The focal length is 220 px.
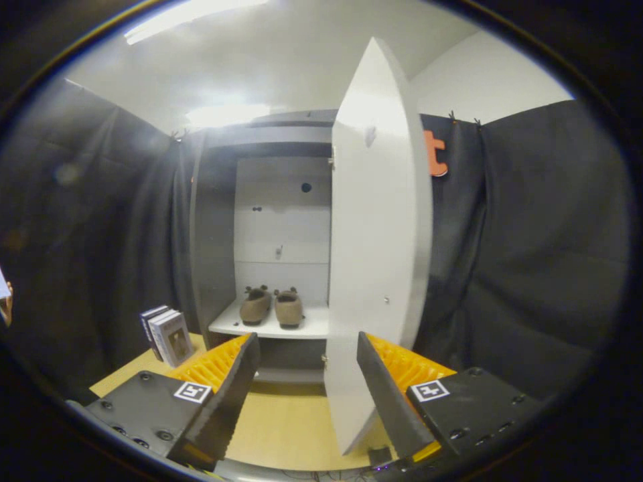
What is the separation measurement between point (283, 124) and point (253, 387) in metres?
0.953

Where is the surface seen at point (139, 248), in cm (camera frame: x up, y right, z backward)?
(-2.7, -88.6, -80.1)

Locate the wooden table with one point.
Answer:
(282, 428)

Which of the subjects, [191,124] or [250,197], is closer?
[250,197]

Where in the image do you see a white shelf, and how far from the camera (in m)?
(309, 327), 0.543 m

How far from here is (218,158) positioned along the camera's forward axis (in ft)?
1.834

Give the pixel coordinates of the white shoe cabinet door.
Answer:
(380, 268)

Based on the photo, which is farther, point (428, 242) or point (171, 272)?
point (171, 272)

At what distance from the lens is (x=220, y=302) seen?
60.1 centimetres

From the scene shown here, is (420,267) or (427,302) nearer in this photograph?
(420,267)

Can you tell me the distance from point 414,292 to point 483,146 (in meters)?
1.103

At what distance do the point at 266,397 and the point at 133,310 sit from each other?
2.562ft

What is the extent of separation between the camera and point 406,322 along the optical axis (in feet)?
0.456

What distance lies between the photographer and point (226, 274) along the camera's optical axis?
672mm

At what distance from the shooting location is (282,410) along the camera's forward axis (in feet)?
1.515

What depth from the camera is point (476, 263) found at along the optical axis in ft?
2.665

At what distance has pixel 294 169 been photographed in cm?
77.9

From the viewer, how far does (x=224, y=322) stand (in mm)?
528

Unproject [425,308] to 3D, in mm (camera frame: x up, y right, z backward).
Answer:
(-357, 489, -896)

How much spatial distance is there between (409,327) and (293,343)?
72.8 centimetres
